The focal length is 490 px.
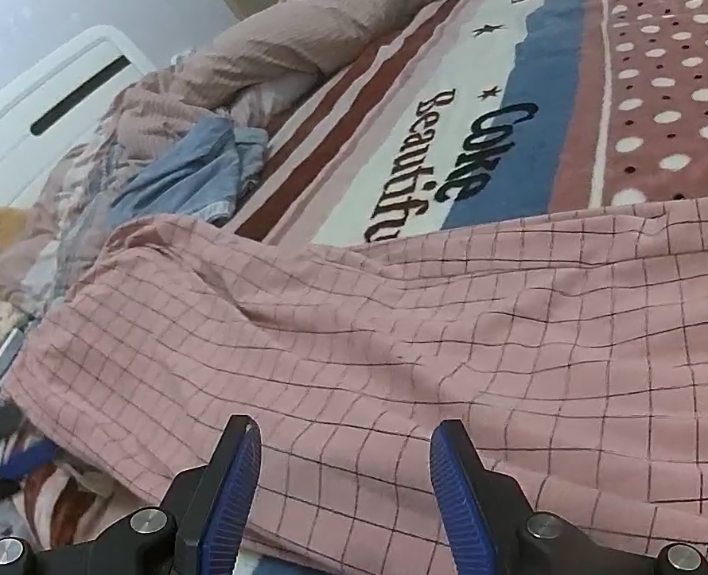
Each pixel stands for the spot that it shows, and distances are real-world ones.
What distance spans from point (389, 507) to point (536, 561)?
0.10m

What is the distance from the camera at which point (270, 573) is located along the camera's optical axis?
0.19 metres

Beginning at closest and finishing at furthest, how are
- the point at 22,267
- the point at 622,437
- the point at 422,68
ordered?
the point at 622,437 < the point at 422,68 < the point at 22,267

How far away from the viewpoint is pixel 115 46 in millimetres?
1641

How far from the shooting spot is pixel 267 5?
2.13 metres

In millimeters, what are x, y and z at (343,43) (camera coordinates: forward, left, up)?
(909, 19, 495)

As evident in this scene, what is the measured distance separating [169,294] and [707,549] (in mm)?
332

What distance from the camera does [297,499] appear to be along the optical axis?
182mm

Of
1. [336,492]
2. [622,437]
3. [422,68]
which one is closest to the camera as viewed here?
[622,437]

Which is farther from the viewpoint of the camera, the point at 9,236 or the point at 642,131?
the point at 9,236

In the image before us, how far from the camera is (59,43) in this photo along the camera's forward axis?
1.54 metres

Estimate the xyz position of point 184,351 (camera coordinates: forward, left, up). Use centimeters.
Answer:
(30.2, 10.9, -4.1)

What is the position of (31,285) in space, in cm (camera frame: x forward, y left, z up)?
(96.7, 75.0, 1.0)

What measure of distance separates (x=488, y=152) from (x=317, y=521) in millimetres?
295

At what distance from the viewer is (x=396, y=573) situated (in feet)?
0.47

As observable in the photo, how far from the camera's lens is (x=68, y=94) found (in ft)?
4.88

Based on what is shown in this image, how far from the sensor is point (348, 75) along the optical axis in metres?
0.85

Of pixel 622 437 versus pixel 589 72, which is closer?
pixel 622 437

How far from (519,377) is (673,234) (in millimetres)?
95

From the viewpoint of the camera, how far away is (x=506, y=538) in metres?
0.07

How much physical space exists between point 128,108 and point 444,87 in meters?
0.66

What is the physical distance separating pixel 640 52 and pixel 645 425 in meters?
0.36
